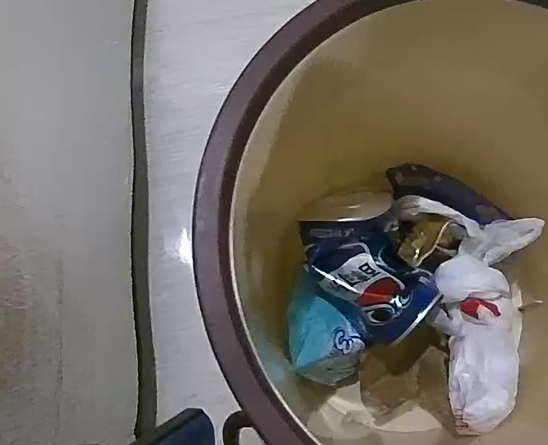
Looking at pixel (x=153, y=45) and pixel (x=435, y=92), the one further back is pixel (x=153, y=45).
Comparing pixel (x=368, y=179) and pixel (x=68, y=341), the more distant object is pixel (x=368, y=179).
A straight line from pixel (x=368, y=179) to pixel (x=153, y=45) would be 267 mm long.
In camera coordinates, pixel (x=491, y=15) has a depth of 254 mm.
